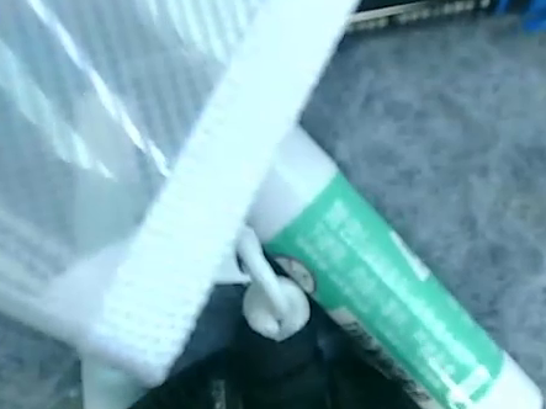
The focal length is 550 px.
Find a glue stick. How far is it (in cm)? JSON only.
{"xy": [329, 239], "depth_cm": 9.7}
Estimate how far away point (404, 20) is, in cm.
9.6
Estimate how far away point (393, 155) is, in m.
0.109
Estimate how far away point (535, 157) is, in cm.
11.0
